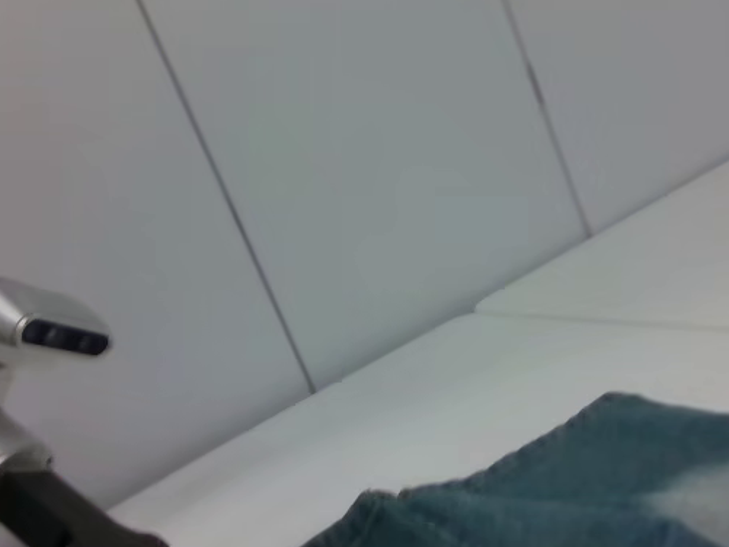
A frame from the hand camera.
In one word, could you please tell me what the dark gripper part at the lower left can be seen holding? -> Nothing
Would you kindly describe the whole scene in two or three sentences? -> A tilted view shows a white surface in front of a pale grey wall divided into panels by dark seams. A rumpled blue-green piece of fabric lies at the lower right. Part of a silver device with a black front and a dark piece of equipment appear along the left side.
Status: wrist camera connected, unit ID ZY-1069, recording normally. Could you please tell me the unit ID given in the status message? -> The unit ID is ZY-1069.
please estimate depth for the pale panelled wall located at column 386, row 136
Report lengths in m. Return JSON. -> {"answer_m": 0.952}
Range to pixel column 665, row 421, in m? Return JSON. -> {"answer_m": 0.538}
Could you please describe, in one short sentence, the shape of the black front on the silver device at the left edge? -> It is a narrow, elongated bar with rounded ends.
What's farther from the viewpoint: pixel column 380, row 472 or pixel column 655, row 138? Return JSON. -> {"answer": "pixel column 655, row 138"}
